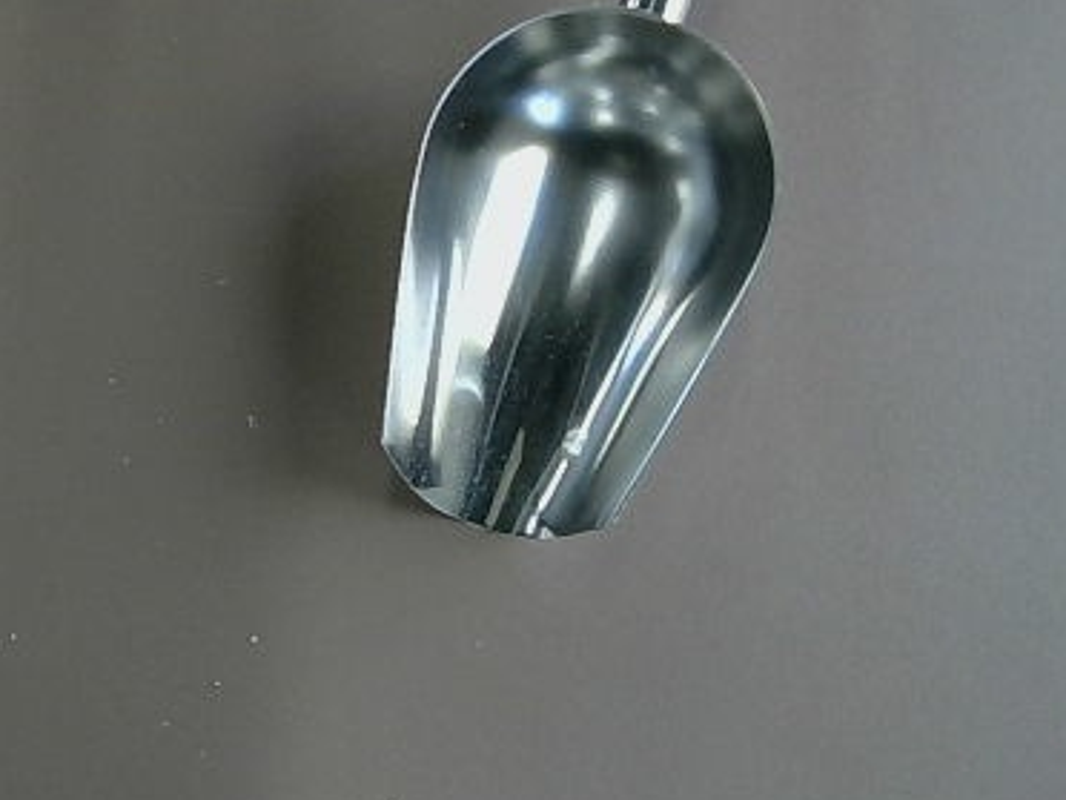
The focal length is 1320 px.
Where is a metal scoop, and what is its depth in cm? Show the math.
Location: (588, 222)
Edges: (454, 81), (768, 134)
Size in pixels = sqrt((768 - 454)^2 + (134 - 81)^2) = 318 px
Real size: about 8.5 cm
Distance = focal length * real size / size in pixels = 1320 * 8.5 / 318 = 35.3 cm
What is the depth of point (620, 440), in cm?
36.9
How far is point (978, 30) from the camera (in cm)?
39.9
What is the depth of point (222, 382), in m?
0.393
